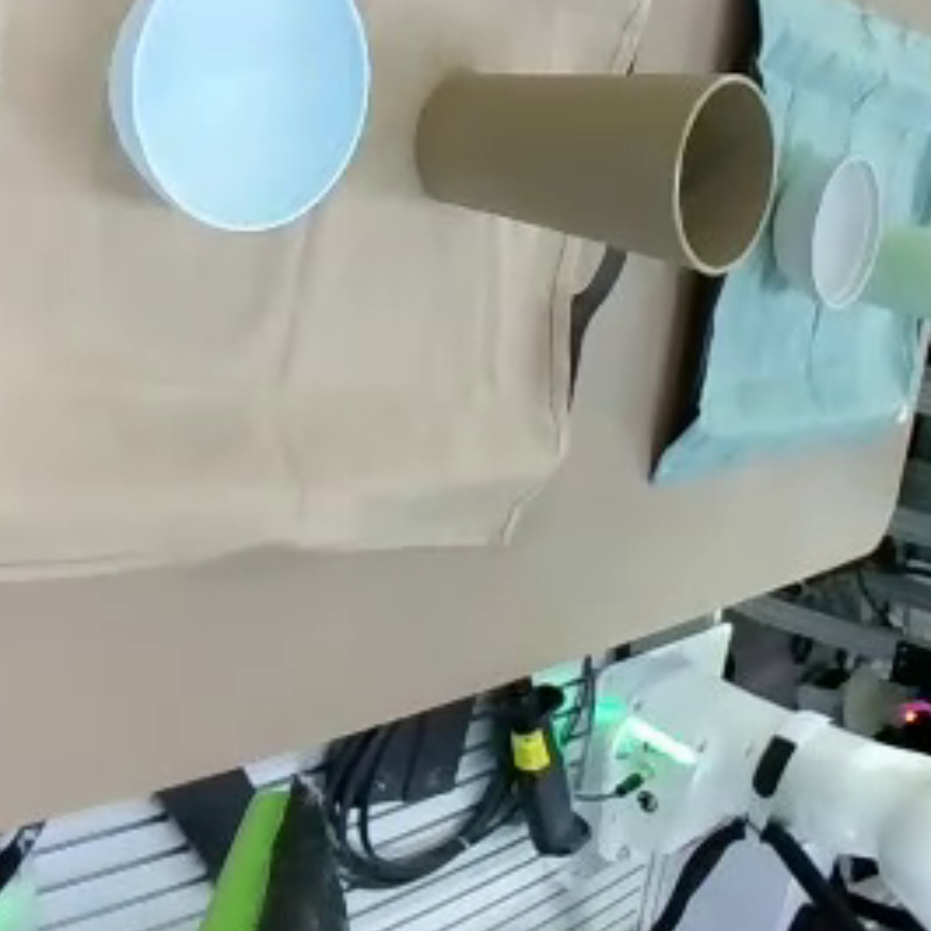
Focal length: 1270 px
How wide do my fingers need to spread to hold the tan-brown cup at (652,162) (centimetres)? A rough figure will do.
7 cm
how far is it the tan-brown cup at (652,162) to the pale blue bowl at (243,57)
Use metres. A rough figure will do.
0.17 m
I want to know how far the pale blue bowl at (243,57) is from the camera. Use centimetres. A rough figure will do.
46 cm
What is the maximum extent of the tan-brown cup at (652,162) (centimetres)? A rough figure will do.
17 cm
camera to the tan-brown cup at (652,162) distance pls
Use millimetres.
516 mm
